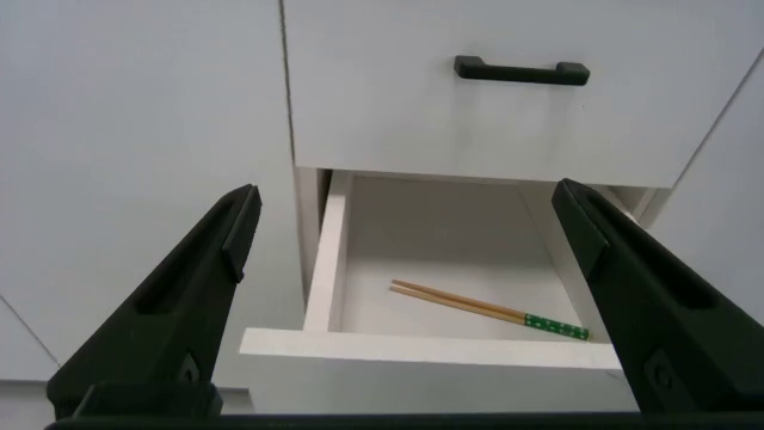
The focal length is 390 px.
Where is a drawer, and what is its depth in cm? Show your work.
Position in the image: (390, 115)
Edge pixels: (291, 93), (732, 93)
Size in the image = 732 - 291 = 441 px
Real size ≈ 36.2 cm
Distance from the camera = focal length * real size / size in the image = 390 * 36.2 / 441 = 32.0 cm
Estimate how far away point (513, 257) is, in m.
0.516
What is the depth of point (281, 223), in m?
0.379
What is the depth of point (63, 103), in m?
0.298
